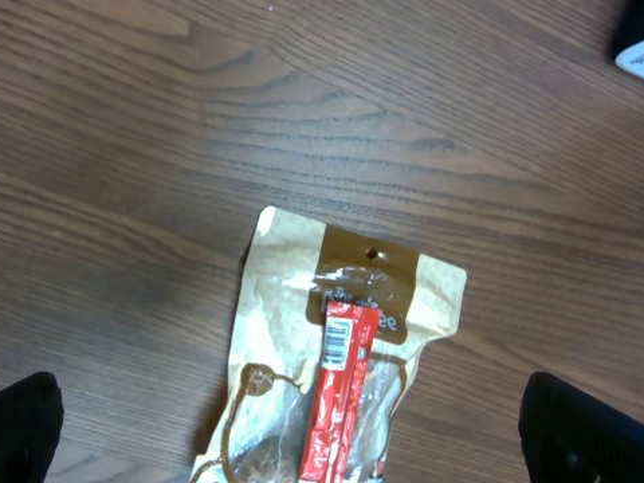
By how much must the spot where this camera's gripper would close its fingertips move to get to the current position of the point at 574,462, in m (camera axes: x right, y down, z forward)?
(0.052, 0.003, -0.019)

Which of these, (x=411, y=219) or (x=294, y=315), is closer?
(x=294, y=315)

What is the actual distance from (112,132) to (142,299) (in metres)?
0.105

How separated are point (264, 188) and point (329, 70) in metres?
0.084

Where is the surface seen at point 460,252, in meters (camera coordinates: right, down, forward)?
(0.098, 0.008, 0.319)

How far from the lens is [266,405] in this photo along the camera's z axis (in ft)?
0.923

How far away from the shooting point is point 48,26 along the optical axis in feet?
0.756

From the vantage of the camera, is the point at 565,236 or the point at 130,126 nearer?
the point at 130,126

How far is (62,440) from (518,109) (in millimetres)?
380

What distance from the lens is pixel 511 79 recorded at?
1.004 ft

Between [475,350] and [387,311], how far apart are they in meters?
0.094

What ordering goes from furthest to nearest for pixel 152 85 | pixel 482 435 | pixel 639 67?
pixel 482 435, pixel 639 67, pixel 152 85

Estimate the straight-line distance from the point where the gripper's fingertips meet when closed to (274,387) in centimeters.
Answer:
19.8

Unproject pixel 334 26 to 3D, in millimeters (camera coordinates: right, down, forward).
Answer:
(7, -133, 270)

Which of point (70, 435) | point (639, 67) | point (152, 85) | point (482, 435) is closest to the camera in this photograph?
point (152, 85)

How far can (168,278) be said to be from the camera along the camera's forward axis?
0.271 metres

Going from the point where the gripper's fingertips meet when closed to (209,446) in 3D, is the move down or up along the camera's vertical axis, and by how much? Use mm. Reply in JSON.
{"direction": "down", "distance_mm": 98}

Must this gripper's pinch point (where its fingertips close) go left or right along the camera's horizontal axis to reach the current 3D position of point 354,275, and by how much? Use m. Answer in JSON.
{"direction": "right", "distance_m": 0.030}

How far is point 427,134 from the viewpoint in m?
0.298

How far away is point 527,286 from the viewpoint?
13.29 inches

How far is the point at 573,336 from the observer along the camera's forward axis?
0.356m

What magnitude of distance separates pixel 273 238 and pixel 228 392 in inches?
4.09

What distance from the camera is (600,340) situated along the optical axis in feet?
1.191

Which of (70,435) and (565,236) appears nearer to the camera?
(70,435)

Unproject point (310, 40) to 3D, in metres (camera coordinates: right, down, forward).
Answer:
(-0.007, -0.124, 0.268)

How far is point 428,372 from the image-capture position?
330mm

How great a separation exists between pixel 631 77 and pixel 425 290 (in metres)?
0.214
